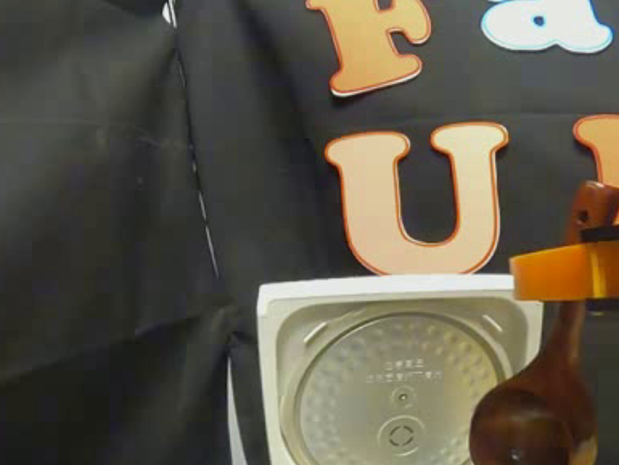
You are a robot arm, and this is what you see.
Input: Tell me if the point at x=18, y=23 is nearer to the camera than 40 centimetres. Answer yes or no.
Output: No.
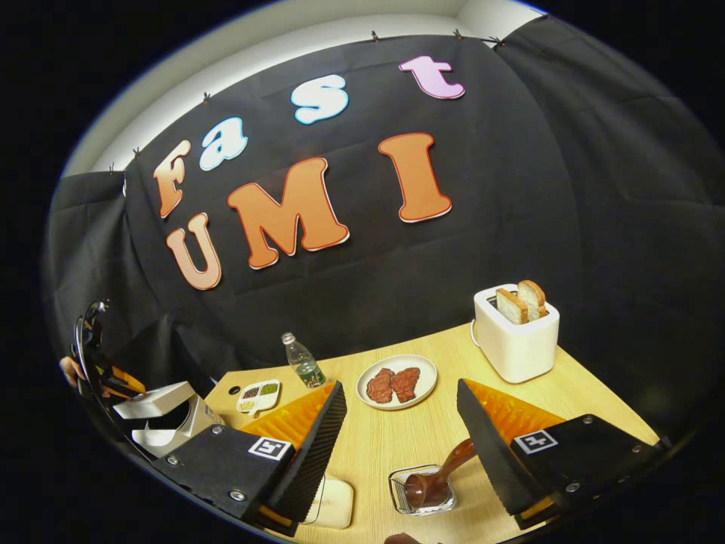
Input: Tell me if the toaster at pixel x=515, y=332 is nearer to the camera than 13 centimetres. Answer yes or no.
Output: No.
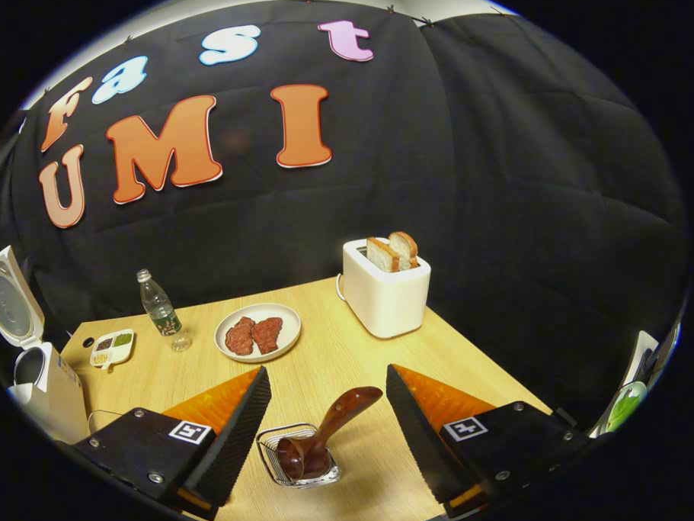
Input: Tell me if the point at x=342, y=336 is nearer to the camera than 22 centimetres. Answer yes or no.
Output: No.
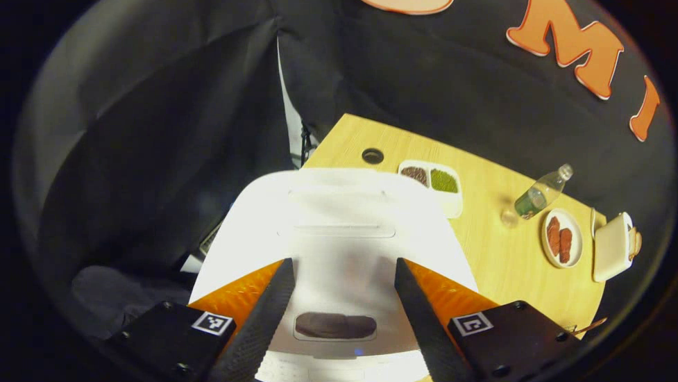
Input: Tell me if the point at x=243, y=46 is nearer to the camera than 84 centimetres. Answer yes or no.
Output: Yes.
